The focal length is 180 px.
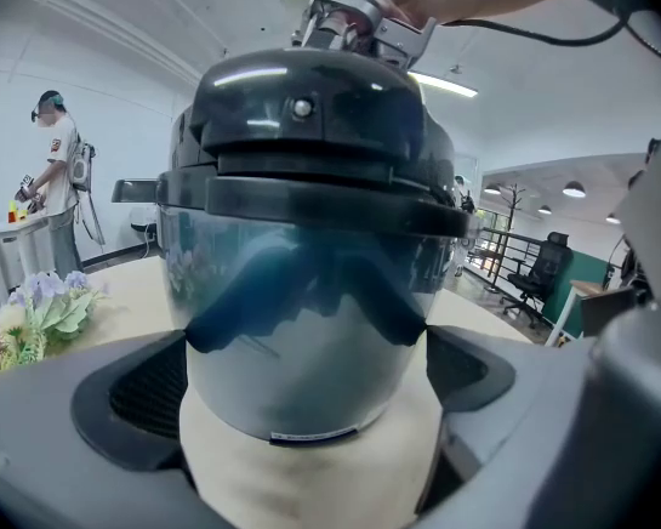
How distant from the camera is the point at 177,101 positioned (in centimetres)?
177.3

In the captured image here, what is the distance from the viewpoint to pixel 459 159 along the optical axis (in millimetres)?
3121

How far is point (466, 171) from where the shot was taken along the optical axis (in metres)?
3.201

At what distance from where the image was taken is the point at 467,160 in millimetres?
3106

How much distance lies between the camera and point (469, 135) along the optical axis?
2866 mm

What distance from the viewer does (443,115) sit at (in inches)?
109.39

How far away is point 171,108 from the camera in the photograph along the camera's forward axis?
1.736 metres

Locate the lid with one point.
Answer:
(309, 134)

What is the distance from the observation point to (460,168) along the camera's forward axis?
3191 millimetres
